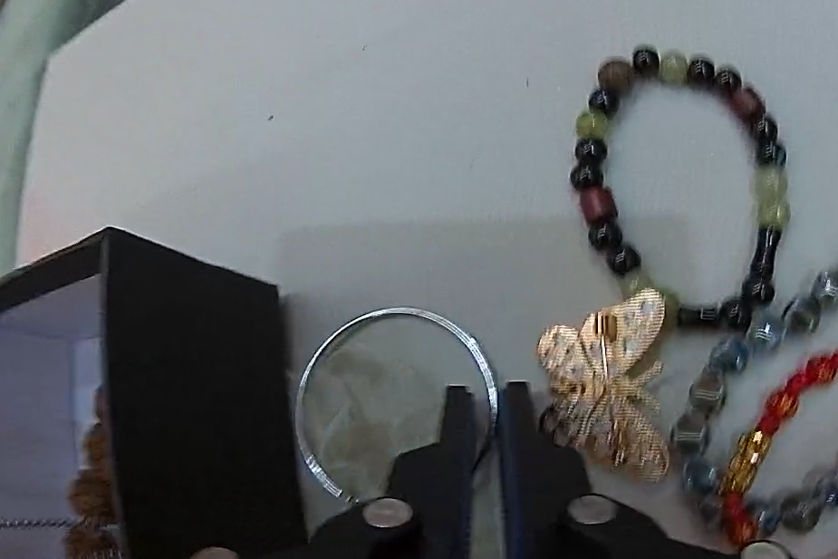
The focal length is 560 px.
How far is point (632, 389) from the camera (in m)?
0.118
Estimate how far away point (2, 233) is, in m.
0.203
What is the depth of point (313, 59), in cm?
16.4
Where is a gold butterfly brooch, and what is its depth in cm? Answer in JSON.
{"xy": [599, 408], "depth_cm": 11.9}
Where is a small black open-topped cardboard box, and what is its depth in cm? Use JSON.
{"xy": [181, 342], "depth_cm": 10.1}
